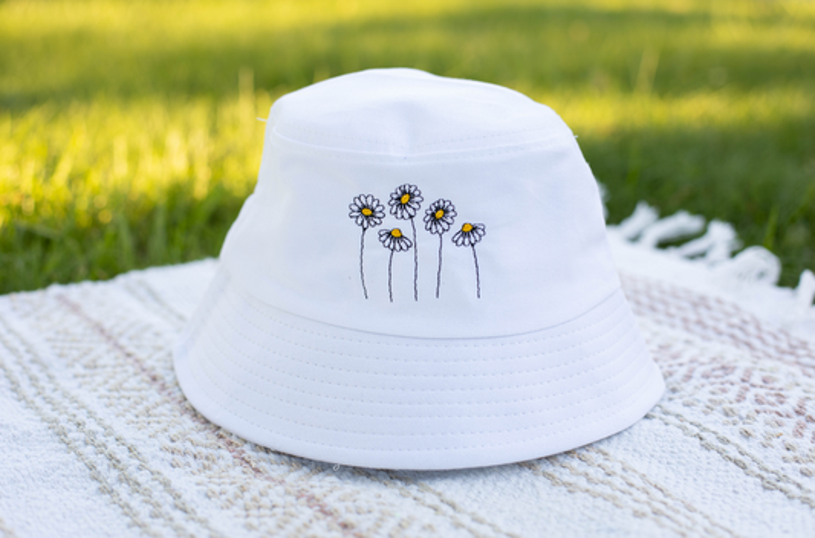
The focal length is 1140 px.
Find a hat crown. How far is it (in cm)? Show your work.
Location: (421, 211)
Edge pixels: (253, 196), (604, 230)
Span in pixels = sqrt((604 - 253)**2 + (230 - 196)**2) = 353 px
Real span ~ 19.5 cm
Distance from the camera = focal length * real span / span in pixels = 1140 * 19.5 / 353 = 63.0 cm
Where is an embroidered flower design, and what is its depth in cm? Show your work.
Location: (409, 211)
Edge pixels: (404, 185), (418, 300)
Span in pixels = sqrt((418 - 404)**2 + (300 - 185)**2) = 116 px
Real span ~ 6.3 cm
Distance from the camera = focal length * real span / span in pixels = 1140 * 6.3 / 116 = 61.9 cm
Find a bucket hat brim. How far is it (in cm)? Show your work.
Location: (413, 387)
Edge pixels: (179, 373), (661, 392)
Span in pixels = sqrt((661 - 179)**2 + (392 - 373)**2) = 482 px
Real span ~ 26.2 cm
Distance from the camera = focal length * real span / span in pixels = 1140 * 26.2 / 482 = 62.0 cm
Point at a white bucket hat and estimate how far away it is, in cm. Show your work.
Location: (418, 285)
Edge pixels: (220, 271), (624, 303)
Span in pixels = sqrt((624 - 220)**2 + (303 - 271)**2) = 405 px
Real span ~ 22.2 cm
Distance from the camera = focal length * real span / span in pixels = 1140 * 22.2 / 405 = 62.5 cm
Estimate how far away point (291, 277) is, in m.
0.637
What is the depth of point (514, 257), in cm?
63.0
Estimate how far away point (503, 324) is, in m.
0.623
